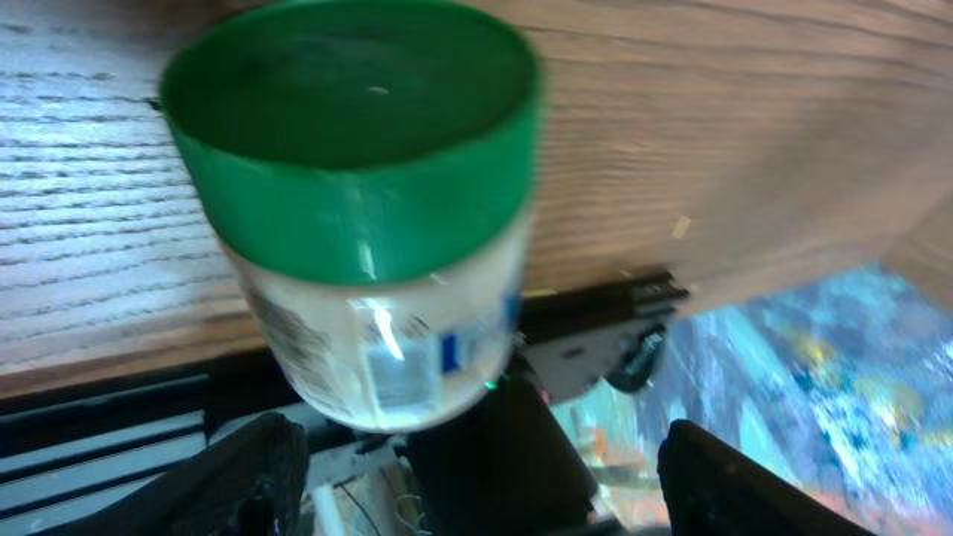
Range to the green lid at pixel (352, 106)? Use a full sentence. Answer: Measured from the camera, the green lid at pixel (352, 106) is 7.7 cm away.
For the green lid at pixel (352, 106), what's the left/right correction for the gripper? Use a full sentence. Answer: Relative to the jaws, the side-to-side position of the green lid at pixel (352, 106) is 1.9 cm left.
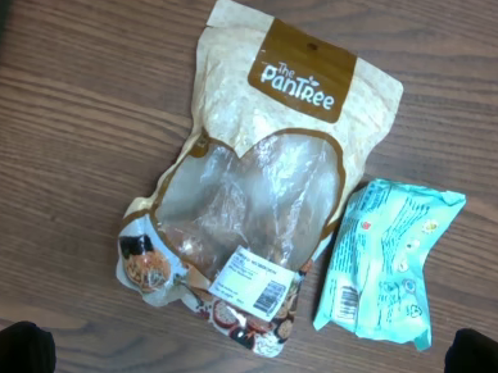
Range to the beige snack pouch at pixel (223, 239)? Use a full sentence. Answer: Measured from the camera, the beige snack pouch at pixel (223, 239) is 27.4 cm away.
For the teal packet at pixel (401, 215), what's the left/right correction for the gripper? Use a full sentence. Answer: Relative to the jaws, the side-to-side position of the teal packet at pixel (401, 215) is 10.6 cm right.
